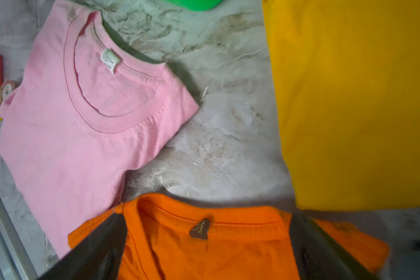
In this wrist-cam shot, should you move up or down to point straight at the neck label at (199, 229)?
down
